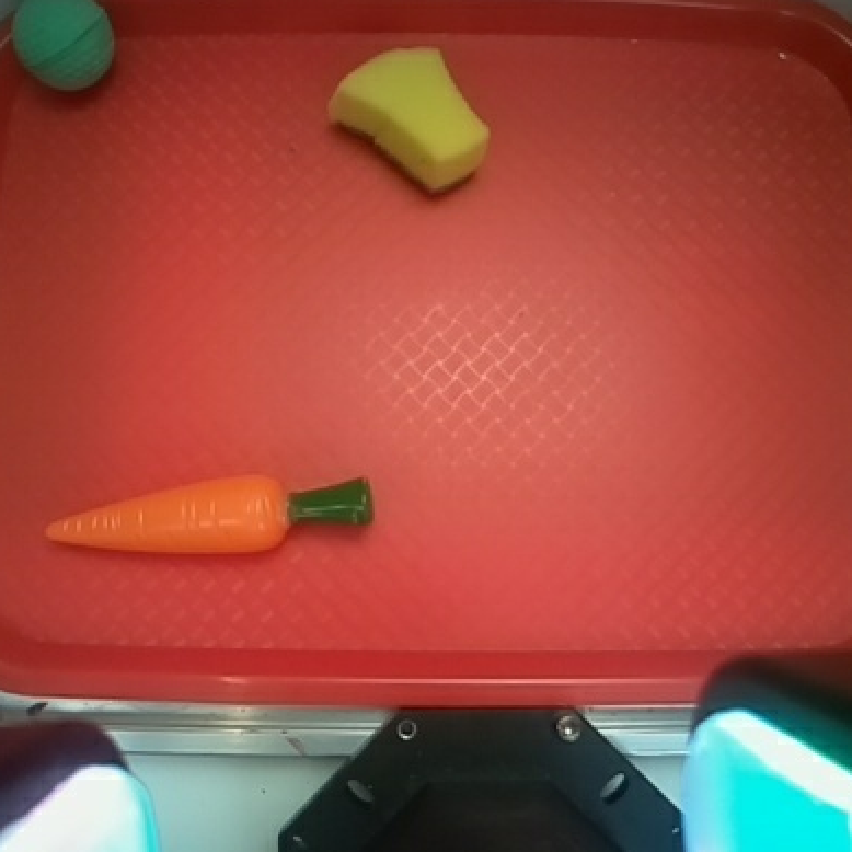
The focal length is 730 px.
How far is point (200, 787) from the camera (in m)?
0.28
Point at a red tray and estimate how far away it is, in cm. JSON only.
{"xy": [640, 377], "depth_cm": 28.5}
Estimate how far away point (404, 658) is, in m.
0.27
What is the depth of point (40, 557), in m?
0.28
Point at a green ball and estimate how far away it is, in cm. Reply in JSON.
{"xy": [64, 40], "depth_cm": 27.2}
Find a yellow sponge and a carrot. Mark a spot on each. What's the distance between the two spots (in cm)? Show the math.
Yellow sponge: pixel (410, 119), depth ≈ 27.2 cm
Carrot: pixel (180, 517), depth ≈ 25.8 cm
Offset in the image plane ≈ 17.2 cm
Depth offset = 27.2 − 25.8 = 1.4 cm
Distance = √(offset in the image plane² + depth offset²) = √(17.2² + 1.4²) = 17.3 cm
